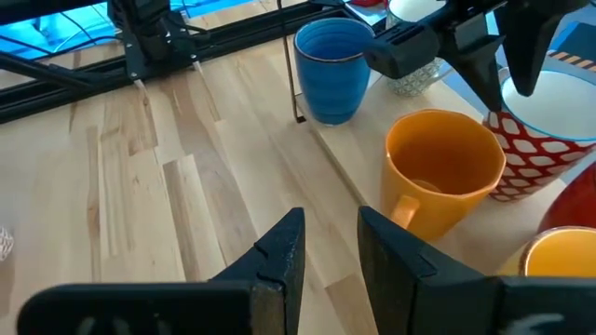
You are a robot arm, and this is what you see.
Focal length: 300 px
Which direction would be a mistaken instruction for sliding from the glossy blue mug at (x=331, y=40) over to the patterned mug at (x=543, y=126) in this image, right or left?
Left.

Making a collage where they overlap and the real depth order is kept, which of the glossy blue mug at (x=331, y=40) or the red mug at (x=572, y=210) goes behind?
The glossy blue mug.

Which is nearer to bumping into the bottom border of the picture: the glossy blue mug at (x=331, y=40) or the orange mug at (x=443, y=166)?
The orange mug.

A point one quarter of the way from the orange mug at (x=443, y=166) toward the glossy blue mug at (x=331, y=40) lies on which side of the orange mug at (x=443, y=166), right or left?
Left.

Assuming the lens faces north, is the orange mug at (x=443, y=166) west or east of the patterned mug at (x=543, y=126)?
West.

